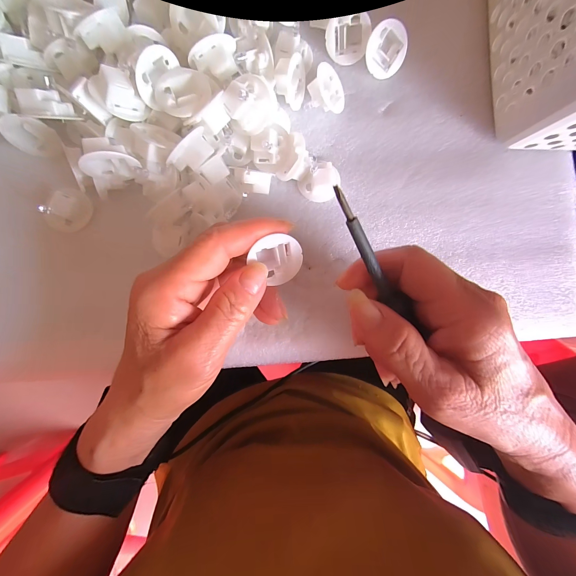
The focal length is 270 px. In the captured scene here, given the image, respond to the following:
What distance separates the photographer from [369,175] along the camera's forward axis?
0.713 feet

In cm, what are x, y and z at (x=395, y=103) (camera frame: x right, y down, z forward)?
(8.6, -14.7, 21.8)

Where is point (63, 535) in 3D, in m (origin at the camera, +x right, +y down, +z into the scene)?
(-0.121, 0.133, 0.147)

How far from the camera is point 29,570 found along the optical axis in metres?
0.146

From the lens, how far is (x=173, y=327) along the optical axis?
137mm

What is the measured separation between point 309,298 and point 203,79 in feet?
0.527

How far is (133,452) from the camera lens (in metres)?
0.153

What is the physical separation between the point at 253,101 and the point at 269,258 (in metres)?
0.100

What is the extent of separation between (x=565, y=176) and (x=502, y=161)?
2.19 inches

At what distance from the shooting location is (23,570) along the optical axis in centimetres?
14.6

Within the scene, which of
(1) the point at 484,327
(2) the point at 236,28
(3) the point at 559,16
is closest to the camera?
(1) the point at 484,327

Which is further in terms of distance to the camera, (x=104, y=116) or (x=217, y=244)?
(x=104, y=116)

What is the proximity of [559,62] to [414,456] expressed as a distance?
0.388 m

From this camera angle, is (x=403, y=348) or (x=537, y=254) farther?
(x=537, y=254)

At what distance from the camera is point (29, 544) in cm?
14.8

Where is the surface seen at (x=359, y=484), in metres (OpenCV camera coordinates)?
(0.052, 0.142, 0.197)

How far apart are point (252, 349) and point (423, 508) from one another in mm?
158

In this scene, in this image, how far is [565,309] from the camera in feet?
0.725

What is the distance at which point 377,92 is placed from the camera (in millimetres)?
218

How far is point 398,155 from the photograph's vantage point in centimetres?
21.8

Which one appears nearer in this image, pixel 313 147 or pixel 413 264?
pixel 413 264

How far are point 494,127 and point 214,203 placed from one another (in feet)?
0.748

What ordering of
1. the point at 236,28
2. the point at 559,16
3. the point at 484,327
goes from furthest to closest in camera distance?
the point at 236,28
the point at 559,16
the point at 484,327
